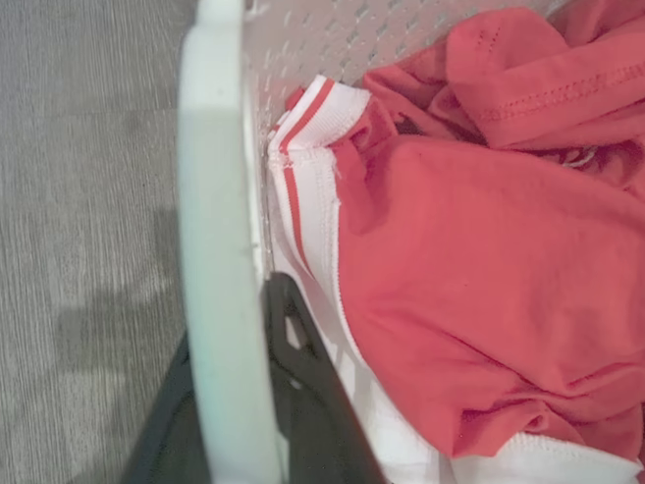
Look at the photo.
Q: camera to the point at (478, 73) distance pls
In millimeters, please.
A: about 174 millimeters
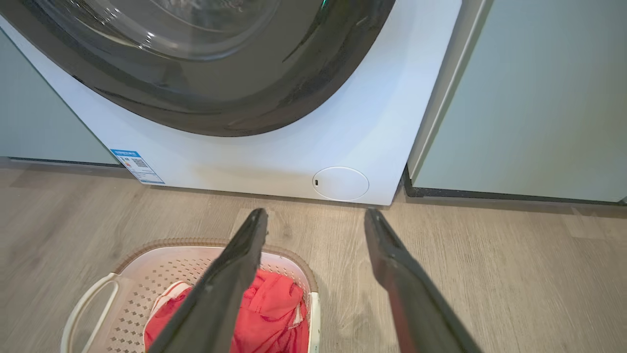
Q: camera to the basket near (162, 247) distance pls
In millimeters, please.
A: about 358 millimeters
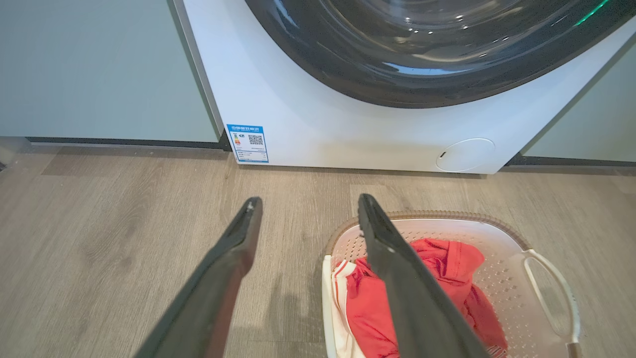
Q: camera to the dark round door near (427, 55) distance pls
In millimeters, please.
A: about 313 millimeters
